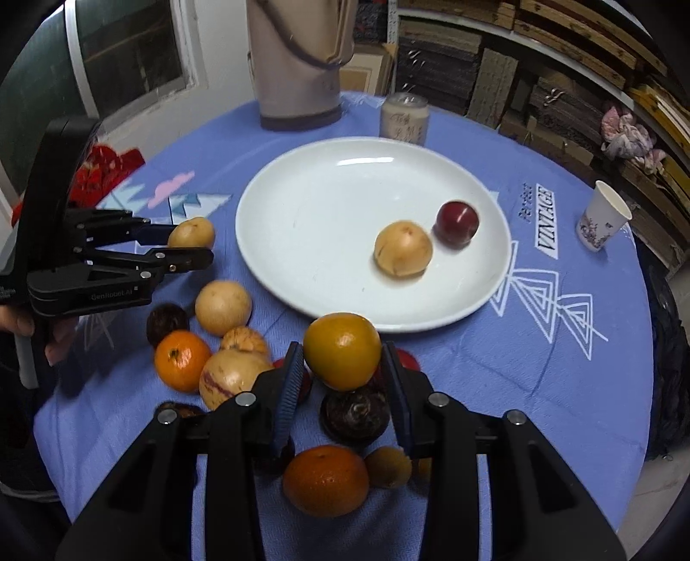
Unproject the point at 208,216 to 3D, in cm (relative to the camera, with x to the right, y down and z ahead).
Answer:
(-15.6, -7.8, 27.5)

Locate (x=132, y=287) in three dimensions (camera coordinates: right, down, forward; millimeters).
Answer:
(-115, 2, 113)

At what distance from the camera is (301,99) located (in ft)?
1.164

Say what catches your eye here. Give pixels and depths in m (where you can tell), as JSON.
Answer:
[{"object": "plate", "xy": [319, 233], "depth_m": 0.243}, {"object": "paper cup", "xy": [603, 222]}, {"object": "tan fruit", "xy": [403, 249], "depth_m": 0.189}, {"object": "dark red fruit", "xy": [457, 223], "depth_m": 0.214}, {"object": "yellow-orange fruit", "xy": [341, 351], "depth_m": 0.110}, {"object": "white jar", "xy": [404, 118], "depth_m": 0.271}]

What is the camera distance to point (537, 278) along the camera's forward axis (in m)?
0.221

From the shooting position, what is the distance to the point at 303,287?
205 millimetres

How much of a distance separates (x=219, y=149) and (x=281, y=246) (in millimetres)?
284

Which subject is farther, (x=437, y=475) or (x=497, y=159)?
(x=497, y=159)

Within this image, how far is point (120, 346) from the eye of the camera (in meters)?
0.183

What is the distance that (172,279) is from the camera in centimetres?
22.6

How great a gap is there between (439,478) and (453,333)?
6.36 inches

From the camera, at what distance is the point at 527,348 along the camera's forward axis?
0.181 metres

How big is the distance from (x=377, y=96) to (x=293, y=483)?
65.5 centimetres

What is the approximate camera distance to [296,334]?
19.5 centimetres

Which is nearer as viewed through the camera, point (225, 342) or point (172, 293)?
point (225, 342)

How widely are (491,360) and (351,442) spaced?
12.4cm

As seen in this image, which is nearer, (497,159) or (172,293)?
(172,293)

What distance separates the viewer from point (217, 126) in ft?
1.422
